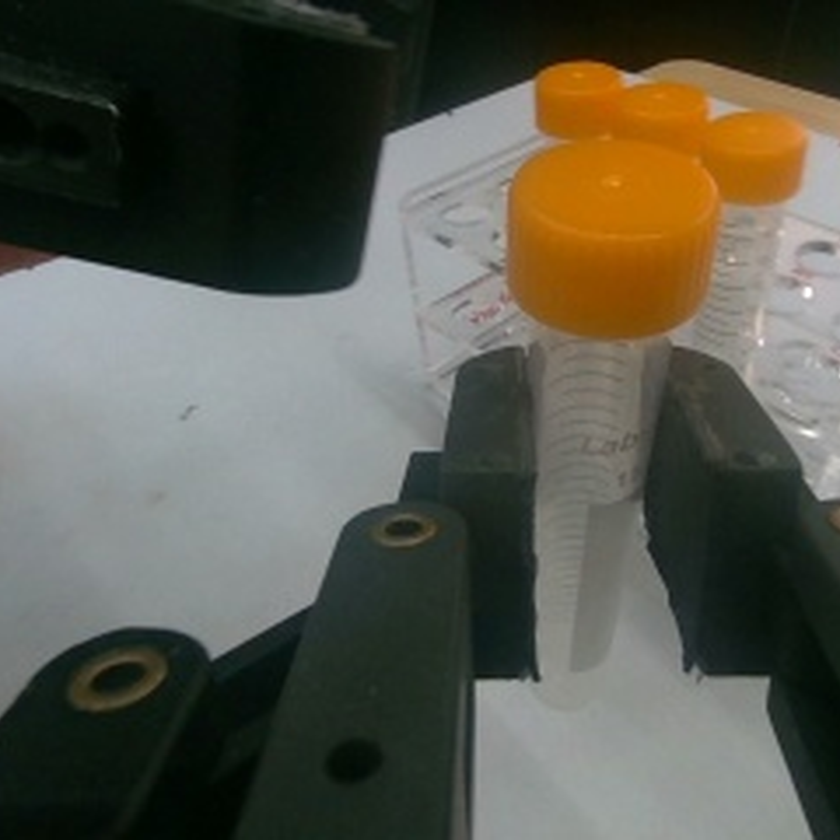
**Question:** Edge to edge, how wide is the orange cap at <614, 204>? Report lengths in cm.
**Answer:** 1.8 cm

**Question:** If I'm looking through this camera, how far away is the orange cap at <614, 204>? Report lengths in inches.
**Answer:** 2.6 in

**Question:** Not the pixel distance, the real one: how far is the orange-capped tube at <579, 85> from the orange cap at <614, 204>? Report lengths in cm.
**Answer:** 12.1 cm

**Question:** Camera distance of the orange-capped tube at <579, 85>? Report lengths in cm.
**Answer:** 17.2 cm

